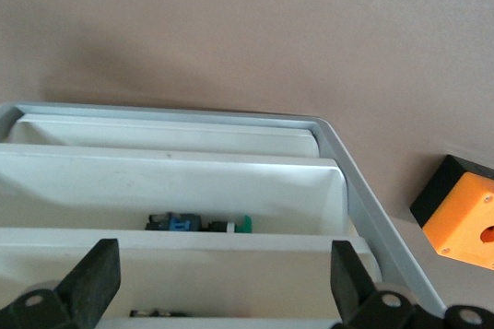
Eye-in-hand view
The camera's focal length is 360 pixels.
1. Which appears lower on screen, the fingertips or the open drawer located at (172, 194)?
the fingertips
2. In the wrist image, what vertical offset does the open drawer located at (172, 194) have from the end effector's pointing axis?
2 mm up
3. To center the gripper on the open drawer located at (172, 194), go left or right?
left
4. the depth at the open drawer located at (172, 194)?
roughly 263 mm
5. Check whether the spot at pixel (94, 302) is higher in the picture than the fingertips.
no
